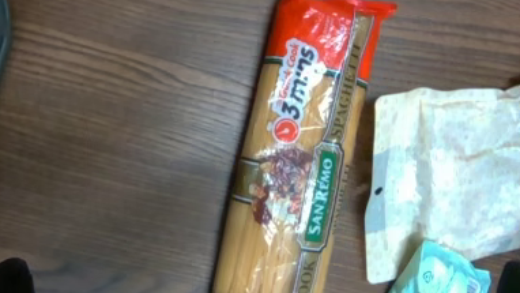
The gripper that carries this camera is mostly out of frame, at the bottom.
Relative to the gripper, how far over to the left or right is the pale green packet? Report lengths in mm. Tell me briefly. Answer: For the pale green packet: 142 mm to the right.
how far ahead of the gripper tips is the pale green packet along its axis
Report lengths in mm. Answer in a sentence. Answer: The pale green packet is 183 mm ahead.
